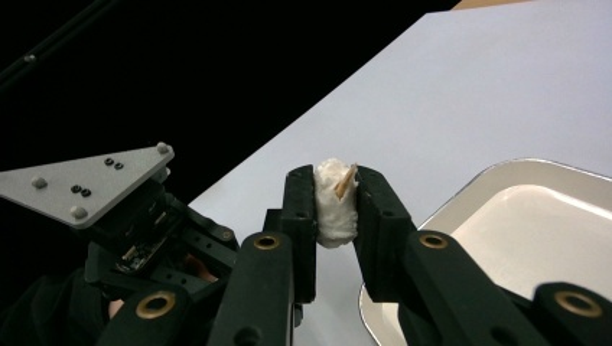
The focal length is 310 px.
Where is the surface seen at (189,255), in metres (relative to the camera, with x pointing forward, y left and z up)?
(0.203, 0.075, -0.053)

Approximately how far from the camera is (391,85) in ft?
1.343

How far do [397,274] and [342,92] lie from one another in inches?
16.93

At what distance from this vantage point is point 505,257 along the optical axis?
18.2 cm

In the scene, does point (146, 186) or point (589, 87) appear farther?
point (589, 87)

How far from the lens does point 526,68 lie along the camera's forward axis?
288 millimetres

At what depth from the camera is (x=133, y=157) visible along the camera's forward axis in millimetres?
173

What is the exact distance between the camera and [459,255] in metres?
0.065

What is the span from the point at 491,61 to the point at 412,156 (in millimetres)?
144

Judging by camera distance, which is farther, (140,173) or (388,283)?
(140,173)

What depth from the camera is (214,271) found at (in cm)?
20.0

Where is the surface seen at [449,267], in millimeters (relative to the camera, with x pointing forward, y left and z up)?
(61, -29, -18)

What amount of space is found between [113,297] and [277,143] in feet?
1.089

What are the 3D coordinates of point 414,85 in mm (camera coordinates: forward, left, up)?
(377, -133, 107)

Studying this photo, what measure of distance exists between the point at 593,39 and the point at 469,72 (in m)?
0.097

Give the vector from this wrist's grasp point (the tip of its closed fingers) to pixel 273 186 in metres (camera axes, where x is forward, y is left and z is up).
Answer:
(0.281, 0.048, -0.008)

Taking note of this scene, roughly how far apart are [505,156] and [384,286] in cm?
20.6

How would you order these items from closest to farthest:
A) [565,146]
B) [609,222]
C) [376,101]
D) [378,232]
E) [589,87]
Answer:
1. [378,232]
2. [609,222]
3. [565,146]
4. [589,87]
5. [376,101]

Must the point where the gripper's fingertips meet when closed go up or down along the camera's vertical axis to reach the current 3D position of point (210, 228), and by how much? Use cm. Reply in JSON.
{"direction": "down", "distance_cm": 2.8}

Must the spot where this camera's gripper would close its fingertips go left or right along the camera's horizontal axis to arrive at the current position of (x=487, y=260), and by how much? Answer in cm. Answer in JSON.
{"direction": "right", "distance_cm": 10.1}

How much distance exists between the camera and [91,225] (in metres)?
0.156

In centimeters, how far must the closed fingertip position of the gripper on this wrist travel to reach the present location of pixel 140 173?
11.2

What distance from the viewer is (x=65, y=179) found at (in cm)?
16.0

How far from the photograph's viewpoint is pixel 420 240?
0.231 feet

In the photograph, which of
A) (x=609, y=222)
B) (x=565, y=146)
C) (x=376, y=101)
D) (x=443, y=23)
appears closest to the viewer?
(x=609, y=222)

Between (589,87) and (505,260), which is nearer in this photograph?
(505,260)

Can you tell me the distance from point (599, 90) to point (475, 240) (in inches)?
5.97
